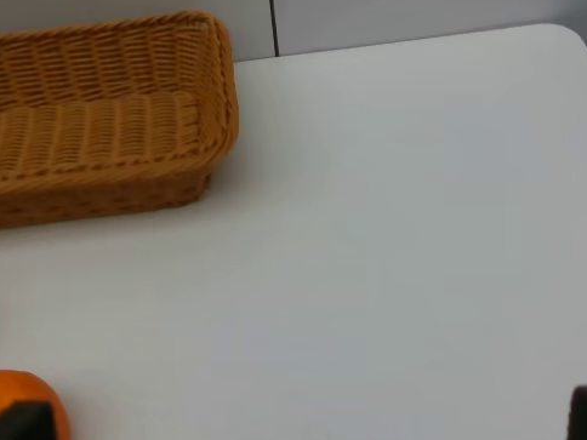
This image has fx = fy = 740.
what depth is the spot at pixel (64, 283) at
50.4 cm
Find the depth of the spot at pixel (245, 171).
57.6 cm
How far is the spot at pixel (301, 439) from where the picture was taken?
40.7 cm
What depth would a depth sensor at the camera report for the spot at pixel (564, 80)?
63.3 cm
